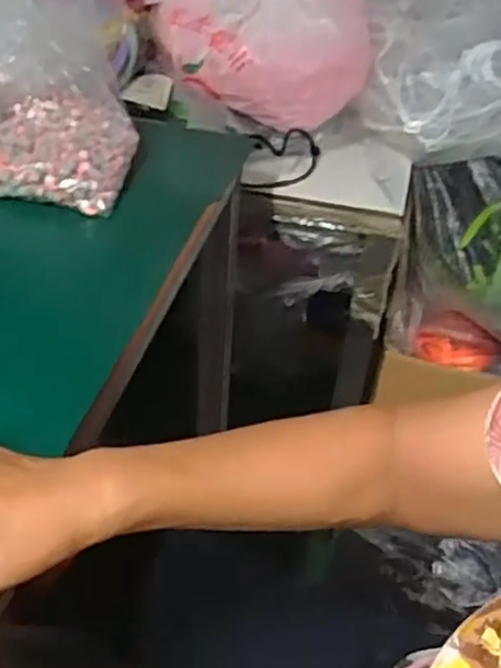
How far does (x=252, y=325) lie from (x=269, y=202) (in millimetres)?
613

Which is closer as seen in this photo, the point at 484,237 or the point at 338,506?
the point at 338,506

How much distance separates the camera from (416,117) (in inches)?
38.00

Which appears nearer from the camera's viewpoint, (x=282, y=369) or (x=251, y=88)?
(x=251, y=88)

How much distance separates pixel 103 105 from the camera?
2.523 feet

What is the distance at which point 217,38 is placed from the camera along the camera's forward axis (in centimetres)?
84.1

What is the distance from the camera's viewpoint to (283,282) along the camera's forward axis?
0.98 meters

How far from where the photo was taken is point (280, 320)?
1506mm

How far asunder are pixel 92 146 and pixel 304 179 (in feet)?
0.95

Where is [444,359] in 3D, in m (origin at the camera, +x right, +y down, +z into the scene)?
(0.275, 0.037, 1.032)

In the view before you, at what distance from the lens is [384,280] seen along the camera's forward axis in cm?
91.4

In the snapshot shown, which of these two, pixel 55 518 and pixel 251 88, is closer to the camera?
pixel 55 518

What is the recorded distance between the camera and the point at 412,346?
103.1cm

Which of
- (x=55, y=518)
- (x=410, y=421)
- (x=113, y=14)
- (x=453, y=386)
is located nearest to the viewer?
(x=55, y=518)

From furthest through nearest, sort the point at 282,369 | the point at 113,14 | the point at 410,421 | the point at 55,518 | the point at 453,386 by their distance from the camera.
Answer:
the point at 282,369, the point at 453,386, the point at 113,14, the point at 410,421, the point at 55,518

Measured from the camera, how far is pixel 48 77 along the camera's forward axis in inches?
28.48

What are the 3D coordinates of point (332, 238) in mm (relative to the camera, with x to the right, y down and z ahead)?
(100, -114, 897)

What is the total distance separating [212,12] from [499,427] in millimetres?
663

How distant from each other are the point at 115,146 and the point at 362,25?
15.49 inches

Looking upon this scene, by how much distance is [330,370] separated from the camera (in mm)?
1403

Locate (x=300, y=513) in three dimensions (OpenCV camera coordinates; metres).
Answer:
(0.029, 0.105, 0.414)

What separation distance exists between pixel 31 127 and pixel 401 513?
51.6 cm

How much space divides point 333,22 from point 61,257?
461 millimetres
